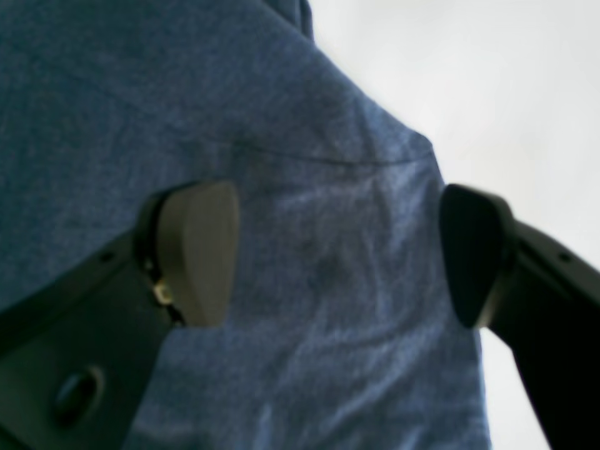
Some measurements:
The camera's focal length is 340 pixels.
Along the camera's viewing axis, pixel (x=424, y=50) is 13.9 cm out.
The range from the camera to pixel (x=416, y=101) is 14.1 cm.
From pixel (x=553, y=199) to pixel (x=509, y=368) it is 8.2 cm.
distance from pixel (x=416, y=101) to pixel (x=337, y=32) is roughly 4.3 cm
In this image, the depth of pixel (x=552, y=176) is roughly 14.5 cm.
Pixel (x=509, y=368) sits 15.2 cm from the camera.
Looking through the camera, pixel (x=540, y=97) is about 14.2 cm away.
